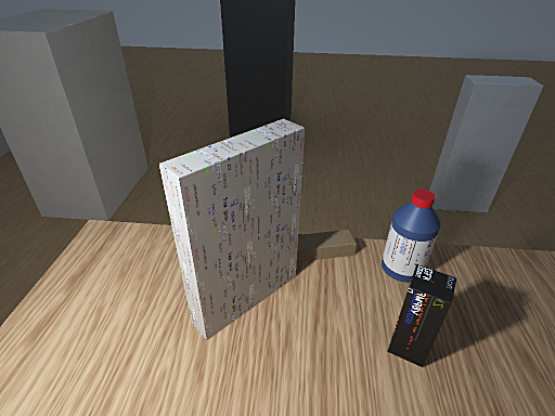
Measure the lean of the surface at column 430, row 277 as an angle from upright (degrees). 90°.
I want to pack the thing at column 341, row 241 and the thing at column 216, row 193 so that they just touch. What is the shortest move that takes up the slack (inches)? 0.7 in.
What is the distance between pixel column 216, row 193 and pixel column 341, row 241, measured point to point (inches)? 11.8 in.
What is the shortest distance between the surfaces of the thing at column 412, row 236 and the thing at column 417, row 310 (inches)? 3.6 in.
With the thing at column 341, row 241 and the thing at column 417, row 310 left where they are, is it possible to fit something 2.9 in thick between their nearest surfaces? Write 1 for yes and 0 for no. 1
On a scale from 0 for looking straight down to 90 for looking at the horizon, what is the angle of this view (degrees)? 54°.
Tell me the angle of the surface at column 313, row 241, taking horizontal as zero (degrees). 0°.
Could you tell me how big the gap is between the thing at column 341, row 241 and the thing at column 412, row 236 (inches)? 1.8 in.
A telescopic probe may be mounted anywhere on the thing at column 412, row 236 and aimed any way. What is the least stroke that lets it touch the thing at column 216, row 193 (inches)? 5.7 in.
